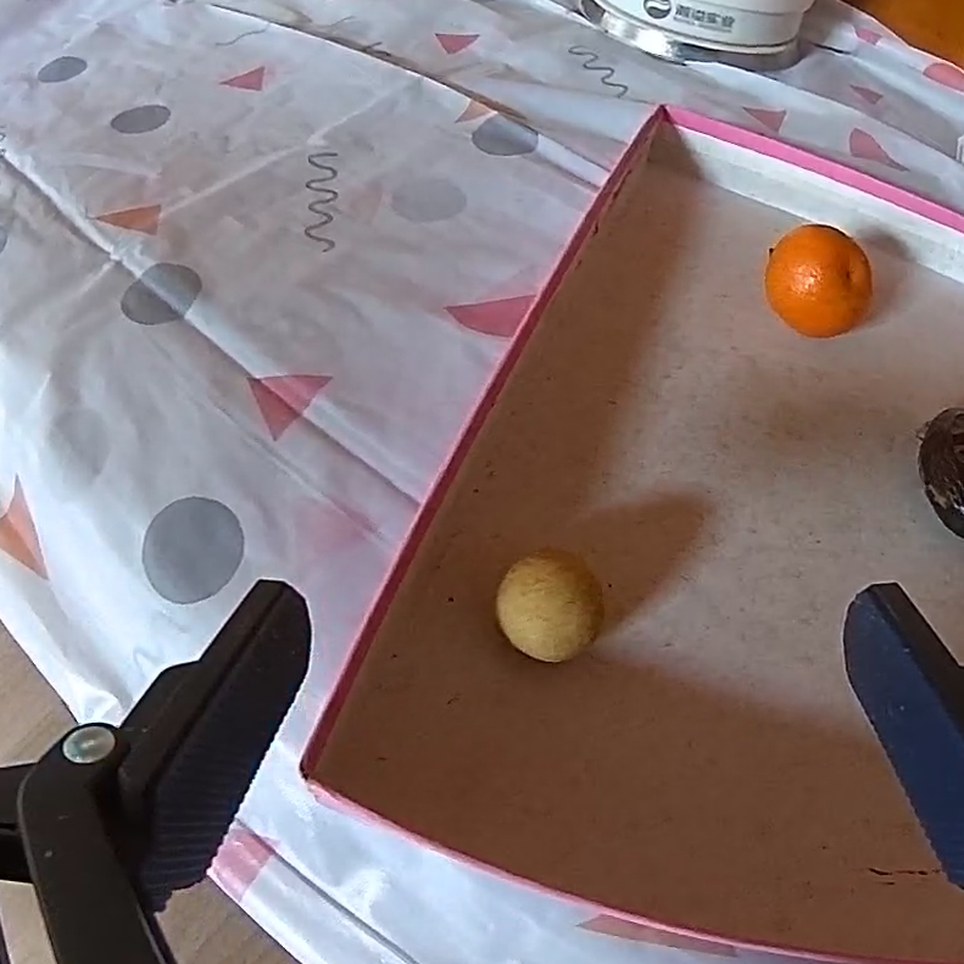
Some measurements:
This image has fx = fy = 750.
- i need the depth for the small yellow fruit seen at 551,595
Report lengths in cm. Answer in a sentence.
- Looking through the camera, the small yellow fruit seen at 551,595 is about 16.3 cm away.
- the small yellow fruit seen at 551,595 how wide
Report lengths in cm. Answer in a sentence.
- In reality, the small yellow fruit seen at 551,595 is 2.5 cm wide.
